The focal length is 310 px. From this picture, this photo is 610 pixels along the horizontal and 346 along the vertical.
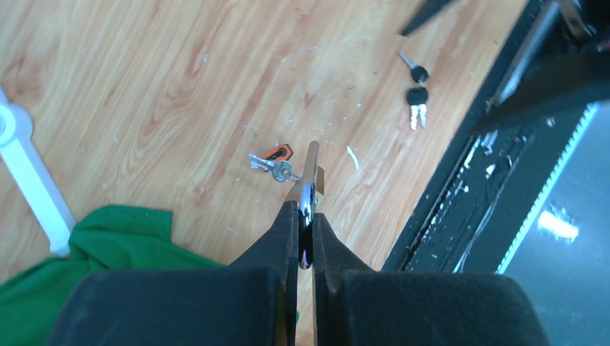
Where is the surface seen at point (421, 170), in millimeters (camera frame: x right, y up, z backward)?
(156, 8, -435)

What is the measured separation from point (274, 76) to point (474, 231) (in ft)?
1.165

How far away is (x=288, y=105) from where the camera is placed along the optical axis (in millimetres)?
425

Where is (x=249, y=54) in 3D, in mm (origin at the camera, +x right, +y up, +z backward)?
(-82, 165, -421)

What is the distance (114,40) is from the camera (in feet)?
1.361

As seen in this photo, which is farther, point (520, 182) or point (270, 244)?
point (520, 182)

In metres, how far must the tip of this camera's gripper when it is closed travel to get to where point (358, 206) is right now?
0.295

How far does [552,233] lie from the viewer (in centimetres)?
44.1

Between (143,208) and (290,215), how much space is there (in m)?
0.373

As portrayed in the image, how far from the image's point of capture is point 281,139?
0.428 m

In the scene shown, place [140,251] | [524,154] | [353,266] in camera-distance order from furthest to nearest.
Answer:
[524,154]
[140,251]
[353,266]

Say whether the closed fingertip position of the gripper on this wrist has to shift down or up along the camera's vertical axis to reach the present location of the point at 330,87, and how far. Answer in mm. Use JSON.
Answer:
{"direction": "up", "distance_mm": 140}

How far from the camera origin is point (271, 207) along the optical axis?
43.2cm

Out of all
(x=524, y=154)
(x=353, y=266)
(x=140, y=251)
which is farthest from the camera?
(x=524, y=154)

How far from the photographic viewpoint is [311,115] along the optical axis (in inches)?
16.81

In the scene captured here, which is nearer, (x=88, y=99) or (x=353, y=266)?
(x=353, y=266)

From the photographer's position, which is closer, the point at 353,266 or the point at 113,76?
the point at 353,266

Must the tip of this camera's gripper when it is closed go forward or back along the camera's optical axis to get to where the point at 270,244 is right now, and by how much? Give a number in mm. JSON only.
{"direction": "back", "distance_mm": 52}

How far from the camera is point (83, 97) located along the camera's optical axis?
41.7 cm

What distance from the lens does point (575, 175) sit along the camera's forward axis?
1.438 feet

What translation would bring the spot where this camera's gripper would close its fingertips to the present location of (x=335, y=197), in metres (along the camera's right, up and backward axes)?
(0.036, -0.010, -0.284)

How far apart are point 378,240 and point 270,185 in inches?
6.69

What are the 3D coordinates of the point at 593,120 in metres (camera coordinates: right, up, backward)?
(0.401, 0.080, -0.435)

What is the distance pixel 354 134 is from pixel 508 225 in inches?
10.08

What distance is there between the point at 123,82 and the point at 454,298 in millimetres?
491

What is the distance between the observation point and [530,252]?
442mm

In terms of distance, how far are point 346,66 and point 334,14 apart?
0.072m
